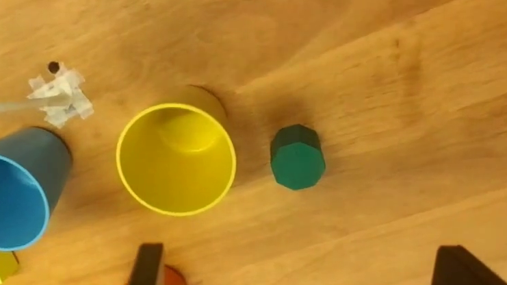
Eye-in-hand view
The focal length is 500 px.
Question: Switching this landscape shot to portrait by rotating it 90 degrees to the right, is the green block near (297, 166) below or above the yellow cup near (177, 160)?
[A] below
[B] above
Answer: A

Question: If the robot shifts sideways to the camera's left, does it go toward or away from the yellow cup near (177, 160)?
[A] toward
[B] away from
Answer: A

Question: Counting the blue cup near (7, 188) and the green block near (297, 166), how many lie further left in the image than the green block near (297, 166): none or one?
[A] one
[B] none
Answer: A

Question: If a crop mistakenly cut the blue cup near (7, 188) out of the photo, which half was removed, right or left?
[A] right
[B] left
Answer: B

